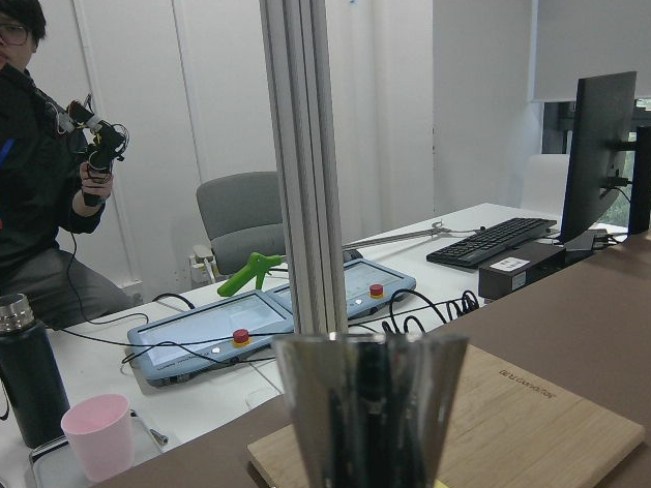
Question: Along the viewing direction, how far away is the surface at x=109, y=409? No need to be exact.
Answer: 0.6 m

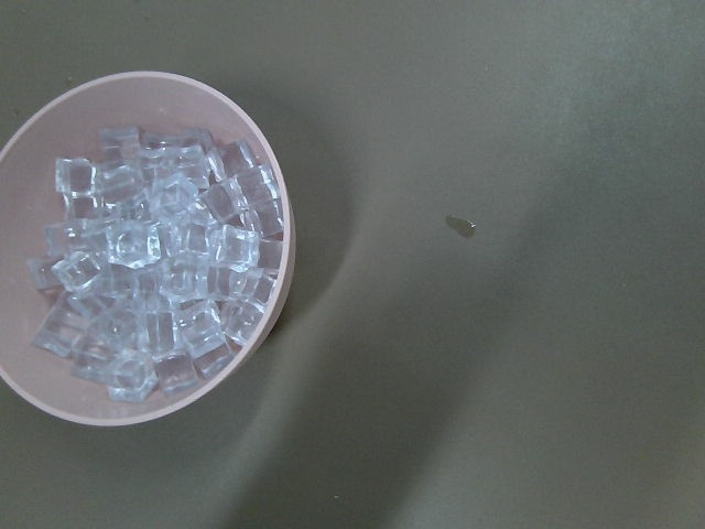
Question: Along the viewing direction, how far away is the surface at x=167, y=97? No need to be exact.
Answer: 0.3 m

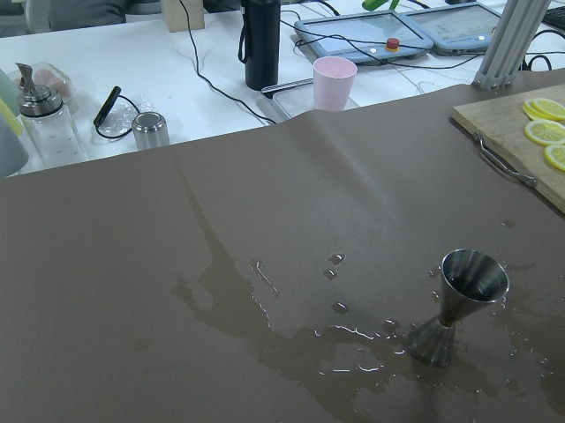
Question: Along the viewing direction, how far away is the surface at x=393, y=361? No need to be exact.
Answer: 0.4 m

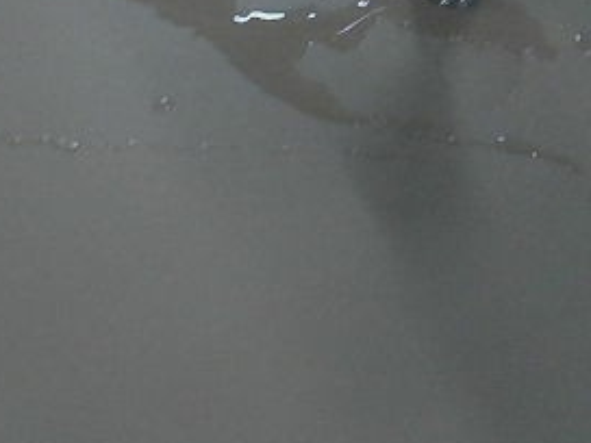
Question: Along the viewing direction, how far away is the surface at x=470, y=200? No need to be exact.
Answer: 0.4 m

